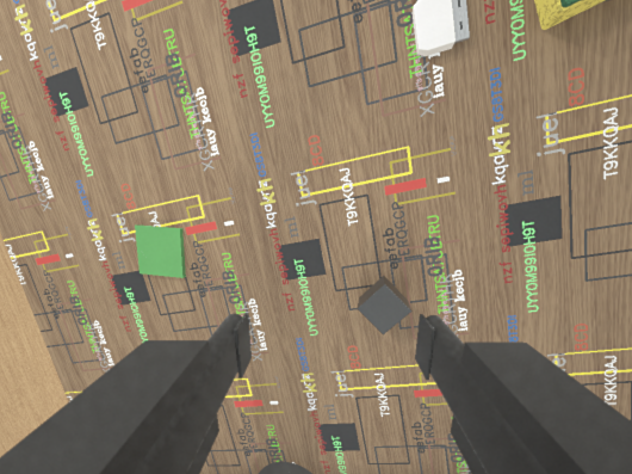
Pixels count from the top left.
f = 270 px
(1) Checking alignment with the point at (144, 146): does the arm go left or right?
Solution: Left, no doubt.
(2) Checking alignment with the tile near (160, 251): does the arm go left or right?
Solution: Left, no doubt.
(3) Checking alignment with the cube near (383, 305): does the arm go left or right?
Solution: Right, no doubt.
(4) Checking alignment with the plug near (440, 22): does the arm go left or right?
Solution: Right, no doubt.
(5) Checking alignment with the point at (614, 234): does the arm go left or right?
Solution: Right, no doubt.
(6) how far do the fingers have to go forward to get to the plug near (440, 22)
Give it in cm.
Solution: Around 14.5 cm to go.
